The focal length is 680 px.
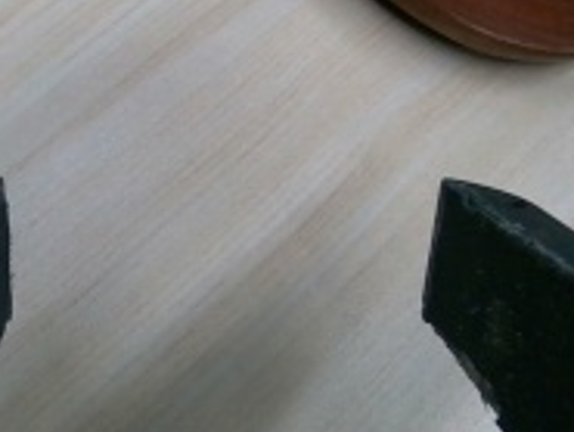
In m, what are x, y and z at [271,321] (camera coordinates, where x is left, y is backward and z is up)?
(0.003, -0.131, -0.020)

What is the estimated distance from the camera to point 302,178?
0.142m

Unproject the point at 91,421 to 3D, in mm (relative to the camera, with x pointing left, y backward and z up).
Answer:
(34, -116, -36)

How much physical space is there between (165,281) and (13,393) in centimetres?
3.4

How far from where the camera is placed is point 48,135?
131 mm

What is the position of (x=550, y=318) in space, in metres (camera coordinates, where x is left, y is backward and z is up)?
(-0.029, -0.083, -0.011)

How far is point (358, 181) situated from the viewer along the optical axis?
14.5cm

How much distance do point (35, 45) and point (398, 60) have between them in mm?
81

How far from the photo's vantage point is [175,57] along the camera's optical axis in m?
0.145

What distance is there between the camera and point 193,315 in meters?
0.127

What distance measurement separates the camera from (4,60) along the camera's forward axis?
13.4cm

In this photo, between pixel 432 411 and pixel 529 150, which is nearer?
pixel 432 411

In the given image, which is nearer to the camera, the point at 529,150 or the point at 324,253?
the point at 324,253

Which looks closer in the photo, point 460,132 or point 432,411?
point 432,411

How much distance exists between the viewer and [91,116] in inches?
5.31

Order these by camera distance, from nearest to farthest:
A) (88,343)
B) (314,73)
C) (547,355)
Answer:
(547,355) → (88,343) → (314,73)

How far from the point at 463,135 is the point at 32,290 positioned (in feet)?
0.320

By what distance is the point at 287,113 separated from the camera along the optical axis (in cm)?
14.7

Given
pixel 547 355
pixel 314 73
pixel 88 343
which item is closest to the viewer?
pixel 547 355

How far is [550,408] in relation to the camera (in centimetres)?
8.3

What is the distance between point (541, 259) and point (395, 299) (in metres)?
0.056

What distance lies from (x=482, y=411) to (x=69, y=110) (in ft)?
0.325

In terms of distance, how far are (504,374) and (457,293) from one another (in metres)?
0.013
